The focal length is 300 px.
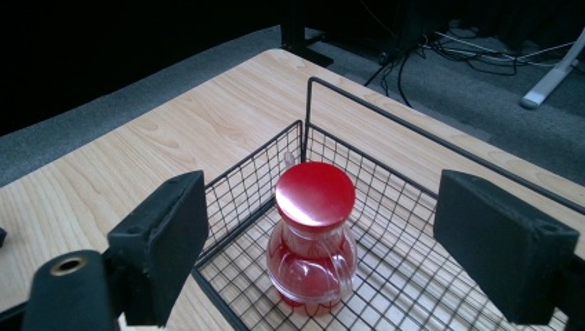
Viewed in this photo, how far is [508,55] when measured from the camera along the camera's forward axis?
63.08 inches

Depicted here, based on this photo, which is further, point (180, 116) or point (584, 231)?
point (180, 116)

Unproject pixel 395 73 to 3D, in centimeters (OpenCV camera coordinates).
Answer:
(53.5, -47.4, 155.0)

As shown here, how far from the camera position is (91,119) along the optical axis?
1.291 m

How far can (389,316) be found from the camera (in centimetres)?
22.6

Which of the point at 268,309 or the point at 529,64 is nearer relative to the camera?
the point at 268,309

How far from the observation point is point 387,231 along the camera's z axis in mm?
273

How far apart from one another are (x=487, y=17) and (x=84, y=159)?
83.14 inches

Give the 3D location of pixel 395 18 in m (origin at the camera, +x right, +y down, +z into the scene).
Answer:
(0.489, -0.694, 1.411)

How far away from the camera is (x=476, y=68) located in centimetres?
155.6

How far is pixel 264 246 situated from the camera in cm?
26.7

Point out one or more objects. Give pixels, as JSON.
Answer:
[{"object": "black wire basket", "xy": [413, 275]}]

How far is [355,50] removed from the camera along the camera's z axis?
1697 millimetres

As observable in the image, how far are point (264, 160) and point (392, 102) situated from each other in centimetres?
19.3

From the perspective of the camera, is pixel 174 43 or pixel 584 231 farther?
pixel 174 43

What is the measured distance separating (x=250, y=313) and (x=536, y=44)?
2094mm

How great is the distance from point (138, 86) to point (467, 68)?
1.662 metres

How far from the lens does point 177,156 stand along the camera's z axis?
0.346m
